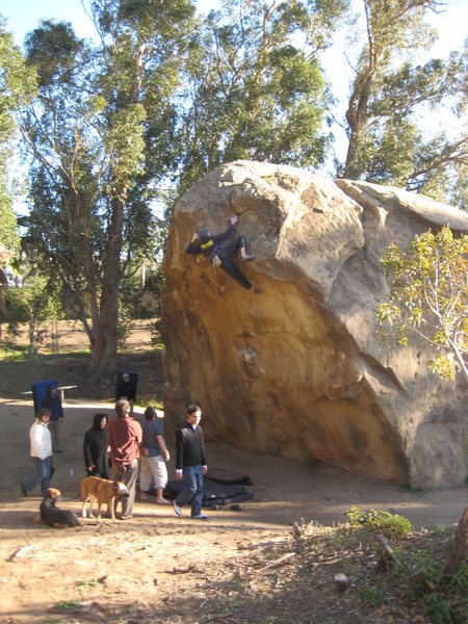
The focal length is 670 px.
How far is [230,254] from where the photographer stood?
33.1 ft

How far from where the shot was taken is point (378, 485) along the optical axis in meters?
10.1

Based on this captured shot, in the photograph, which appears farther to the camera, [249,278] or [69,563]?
[249,278]

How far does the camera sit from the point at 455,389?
10.8m

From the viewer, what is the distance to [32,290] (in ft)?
79.6

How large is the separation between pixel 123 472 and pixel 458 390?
5677mm

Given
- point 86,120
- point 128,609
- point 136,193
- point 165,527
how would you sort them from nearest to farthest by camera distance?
point 128,609
point 165,527
point 86,120
point 136,193

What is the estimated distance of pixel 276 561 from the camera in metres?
6.23

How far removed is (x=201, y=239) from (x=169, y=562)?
17.0ft

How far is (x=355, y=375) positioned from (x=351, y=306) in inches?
41.1

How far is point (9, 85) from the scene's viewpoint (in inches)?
600

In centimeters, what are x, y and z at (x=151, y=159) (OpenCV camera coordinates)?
(-254, -469, 2045)

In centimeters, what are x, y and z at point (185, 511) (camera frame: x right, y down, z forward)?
(-67, 275, 918)

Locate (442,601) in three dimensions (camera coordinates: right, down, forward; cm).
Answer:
(154, 213, 490)

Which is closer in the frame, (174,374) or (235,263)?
(235,263)

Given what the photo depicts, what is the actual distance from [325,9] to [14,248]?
1381cm

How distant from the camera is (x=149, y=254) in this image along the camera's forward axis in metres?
22.0

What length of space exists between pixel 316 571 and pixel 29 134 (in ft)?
52.0

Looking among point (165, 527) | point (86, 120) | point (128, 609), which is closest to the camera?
point (128, 609)

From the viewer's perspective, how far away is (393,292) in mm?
6648

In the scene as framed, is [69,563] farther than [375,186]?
No

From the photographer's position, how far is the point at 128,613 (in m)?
5.53

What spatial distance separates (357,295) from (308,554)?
4.82 meters
